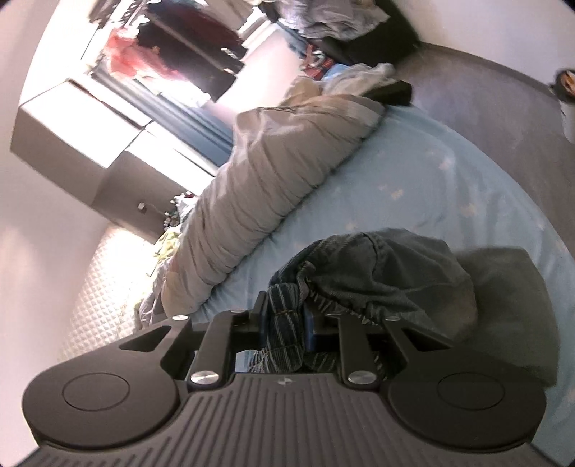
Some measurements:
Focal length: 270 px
Input: Distance of the spot at pixel (244, 153) relative to the spot at pixel (68, 261), in feet? Round it.
Output: 5
Input: i need the depth for the spot at pixel (431, 70)
Measure in feet. Round it.
Output: 5
Input: what is distance of the spot at pixel (88, 277) to the camera
Measure in feet. Round it.
Output: 5
Input: Out of the spot at pixel (68, 261) and the spot at pixel (228, 172), which one is the farther away?
Output: spot at pixel (68, 261)
Input: How far back from the lens is the spot at pixel (267, 18), in feet? Round it.
Output: 5
Input: Can you estimate how far the spot at pixel (431, 70) is from the spot at pixel (267, 18), in feet? Round it.
Output: 4
